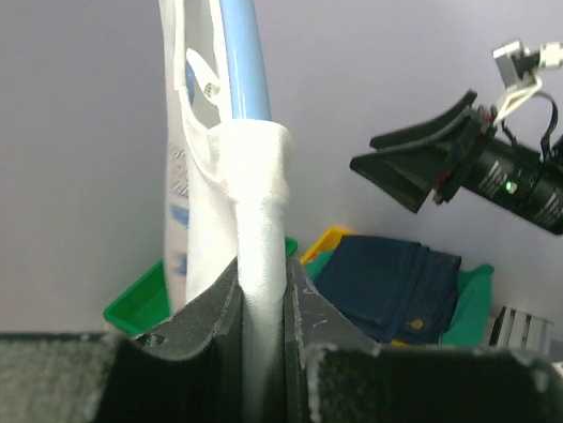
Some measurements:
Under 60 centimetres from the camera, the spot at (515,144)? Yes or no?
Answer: yes
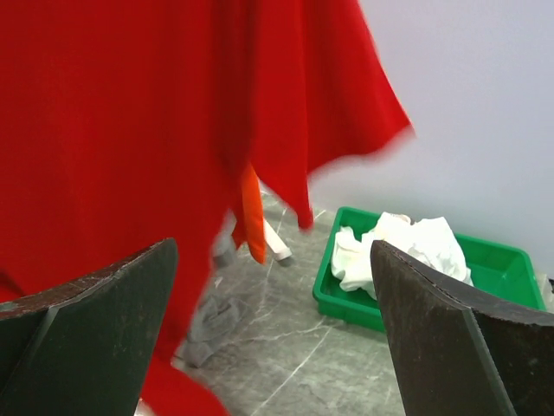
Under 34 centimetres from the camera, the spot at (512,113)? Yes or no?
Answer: no
